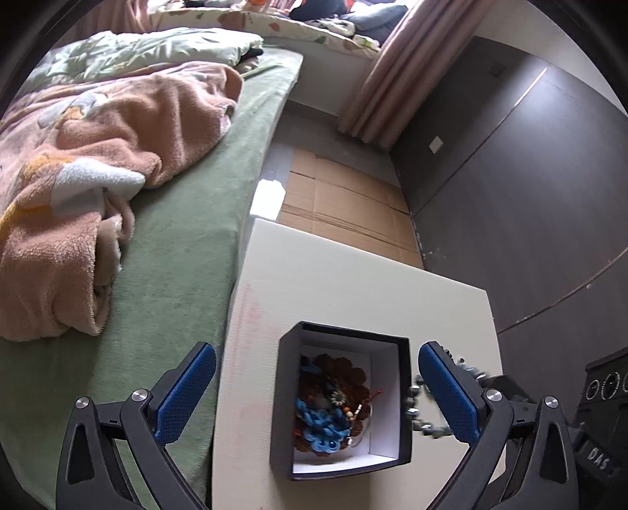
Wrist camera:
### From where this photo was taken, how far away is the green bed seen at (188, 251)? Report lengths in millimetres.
219

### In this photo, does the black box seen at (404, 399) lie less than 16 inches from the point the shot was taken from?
yes

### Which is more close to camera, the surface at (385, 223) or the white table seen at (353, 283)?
white table seen at (353, 283)

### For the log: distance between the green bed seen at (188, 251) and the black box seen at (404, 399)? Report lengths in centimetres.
24.5

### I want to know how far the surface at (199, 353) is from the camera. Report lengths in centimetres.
9.1

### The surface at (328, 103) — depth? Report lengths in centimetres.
130.0

